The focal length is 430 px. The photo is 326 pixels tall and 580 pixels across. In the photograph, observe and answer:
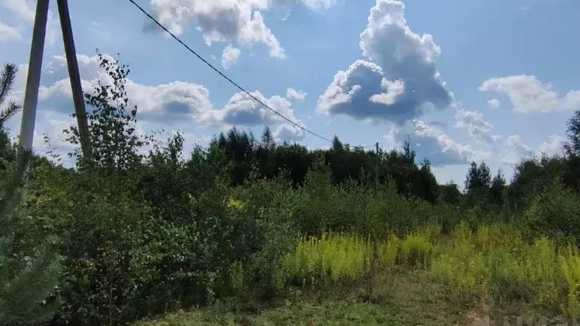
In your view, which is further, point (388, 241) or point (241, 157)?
point (241, 157)

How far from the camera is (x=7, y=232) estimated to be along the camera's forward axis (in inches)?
85.4

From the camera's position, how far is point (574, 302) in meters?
4.76

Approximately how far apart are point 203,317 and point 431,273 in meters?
3.49

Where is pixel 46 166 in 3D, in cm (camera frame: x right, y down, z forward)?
(-270, 4, 472)

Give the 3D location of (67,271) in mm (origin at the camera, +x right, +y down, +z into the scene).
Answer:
(-2099, 1023, 4013)

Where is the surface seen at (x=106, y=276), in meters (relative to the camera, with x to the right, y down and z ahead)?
(-1.87, 1.16, 4.35)

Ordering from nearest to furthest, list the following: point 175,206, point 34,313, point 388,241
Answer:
point 34,313 → point 175,206 → point 388,241

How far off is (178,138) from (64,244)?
2558 millimetres

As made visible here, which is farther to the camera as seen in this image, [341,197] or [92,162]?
[341,197]

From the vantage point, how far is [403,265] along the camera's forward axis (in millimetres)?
6913

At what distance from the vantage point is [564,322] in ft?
15.1

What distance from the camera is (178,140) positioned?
6.25m

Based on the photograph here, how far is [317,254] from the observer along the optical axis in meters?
5.86

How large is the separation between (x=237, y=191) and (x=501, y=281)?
3831 millimetres

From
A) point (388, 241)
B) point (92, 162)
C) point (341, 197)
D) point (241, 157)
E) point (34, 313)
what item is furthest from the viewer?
point (241, 157)

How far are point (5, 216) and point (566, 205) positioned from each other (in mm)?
9710

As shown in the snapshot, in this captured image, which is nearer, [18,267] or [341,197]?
[18,267]

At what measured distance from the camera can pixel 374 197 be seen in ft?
34.0

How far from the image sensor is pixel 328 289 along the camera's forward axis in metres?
5.43

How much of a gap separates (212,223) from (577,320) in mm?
4283

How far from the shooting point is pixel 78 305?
4.18 m

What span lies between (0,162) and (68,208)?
0.75 m
